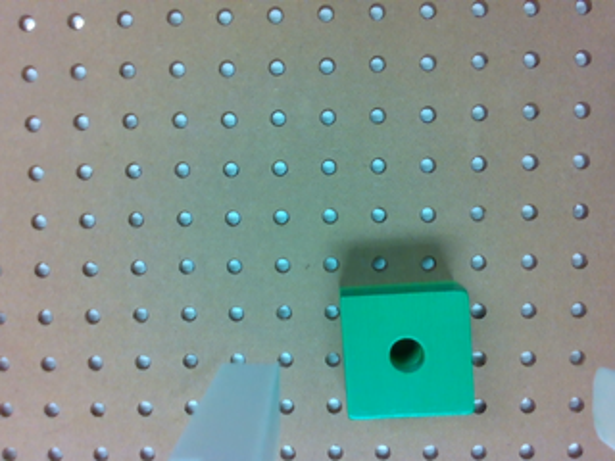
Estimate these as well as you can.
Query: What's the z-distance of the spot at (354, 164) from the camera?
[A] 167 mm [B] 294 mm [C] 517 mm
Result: [B]
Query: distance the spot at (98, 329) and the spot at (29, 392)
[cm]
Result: 2.6 cm.
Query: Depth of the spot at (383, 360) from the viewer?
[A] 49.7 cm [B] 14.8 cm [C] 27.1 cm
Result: [C]
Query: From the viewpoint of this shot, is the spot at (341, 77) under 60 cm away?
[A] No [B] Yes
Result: [B]
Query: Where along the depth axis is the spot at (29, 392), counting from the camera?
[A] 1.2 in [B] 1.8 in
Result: [A]
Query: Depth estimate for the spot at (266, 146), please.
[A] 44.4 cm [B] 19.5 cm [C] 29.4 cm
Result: [C]
